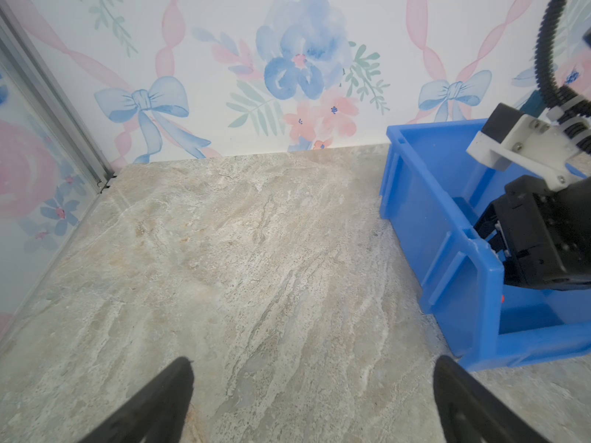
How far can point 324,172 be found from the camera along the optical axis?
0.438 m

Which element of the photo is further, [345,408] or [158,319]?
[158,319]

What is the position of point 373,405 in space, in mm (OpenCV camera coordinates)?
(68, 149, 208)

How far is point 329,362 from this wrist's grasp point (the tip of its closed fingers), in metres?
0.162

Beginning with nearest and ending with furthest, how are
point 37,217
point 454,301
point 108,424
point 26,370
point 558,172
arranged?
point 108,424, point 558,172, point 454,301, point 26,370, point 37,217

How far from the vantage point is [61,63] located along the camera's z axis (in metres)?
0.403

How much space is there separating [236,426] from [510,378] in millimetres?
246

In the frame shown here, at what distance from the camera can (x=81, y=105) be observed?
443mm

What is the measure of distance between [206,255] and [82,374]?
0.505 ft

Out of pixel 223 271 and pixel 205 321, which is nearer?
pixel 205 321

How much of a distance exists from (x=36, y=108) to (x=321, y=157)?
44.4cm

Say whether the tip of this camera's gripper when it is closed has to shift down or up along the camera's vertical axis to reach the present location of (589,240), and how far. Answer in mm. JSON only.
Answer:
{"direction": "up", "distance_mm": 42}

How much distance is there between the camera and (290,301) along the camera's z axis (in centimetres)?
28.2

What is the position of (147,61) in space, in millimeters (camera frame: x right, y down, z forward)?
(-228, -233, 410)

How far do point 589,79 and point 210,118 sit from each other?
771mm

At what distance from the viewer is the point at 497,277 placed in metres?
0.156

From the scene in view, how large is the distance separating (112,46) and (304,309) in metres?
0.453

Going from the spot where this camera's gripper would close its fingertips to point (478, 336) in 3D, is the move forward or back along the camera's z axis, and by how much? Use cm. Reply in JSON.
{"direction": "forward", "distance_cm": 7.6}

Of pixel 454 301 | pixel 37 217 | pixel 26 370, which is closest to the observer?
pixel 454 301

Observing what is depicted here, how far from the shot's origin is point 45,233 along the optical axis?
0.413m

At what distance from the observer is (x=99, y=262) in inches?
13.51

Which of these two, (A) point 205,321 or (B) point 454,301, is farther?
(A) point 205,321

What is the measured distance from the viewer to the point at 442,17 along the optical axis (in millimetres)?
393

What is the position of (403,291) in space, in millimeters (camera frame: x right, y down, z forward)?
(125, 75, 276)

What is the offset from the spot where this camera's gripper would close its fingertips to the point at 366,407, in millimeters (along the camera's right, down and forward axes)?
(55, 98, 115)

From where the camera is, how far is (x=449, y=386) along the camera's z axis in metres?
0.079

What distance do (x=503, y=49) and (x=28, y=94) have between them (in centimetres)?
77.6
